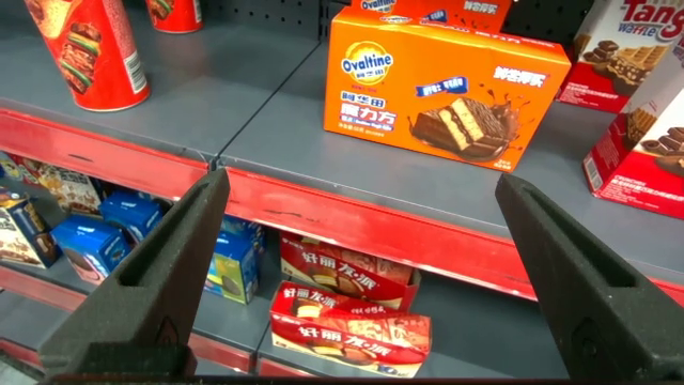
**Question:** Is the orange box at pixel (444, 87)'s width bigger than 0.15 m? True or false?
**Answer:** False.

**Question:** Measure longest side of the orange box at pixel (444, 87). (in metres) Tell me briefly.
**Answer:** The longest side of the orange box at pixel (444, 87) is approximately 0.18 m.

